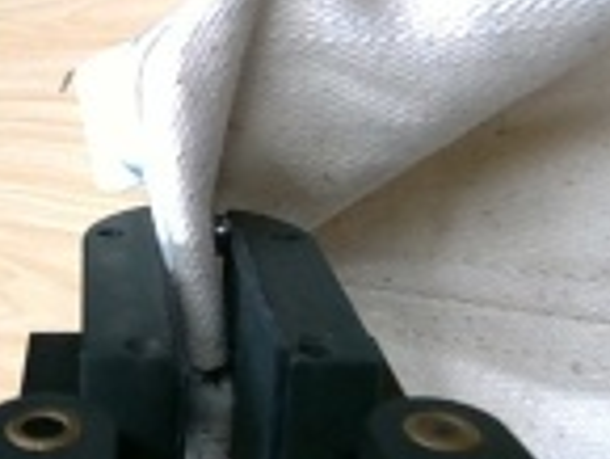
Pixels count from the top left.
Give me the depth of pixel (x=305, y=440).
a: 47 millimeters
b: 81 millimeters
b
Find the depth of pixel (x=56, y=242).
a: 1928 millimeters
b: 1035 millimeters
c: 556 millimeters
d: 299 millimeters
c
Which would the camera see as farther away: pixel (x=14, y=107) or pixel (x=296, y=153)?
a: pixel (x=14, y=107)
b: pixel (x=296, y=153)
a
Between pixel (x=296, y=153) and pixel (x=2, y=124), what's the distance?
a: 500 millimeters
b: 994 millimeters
a
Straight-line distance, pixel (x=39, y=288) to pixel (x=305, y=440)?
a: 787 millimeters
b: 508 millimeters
b
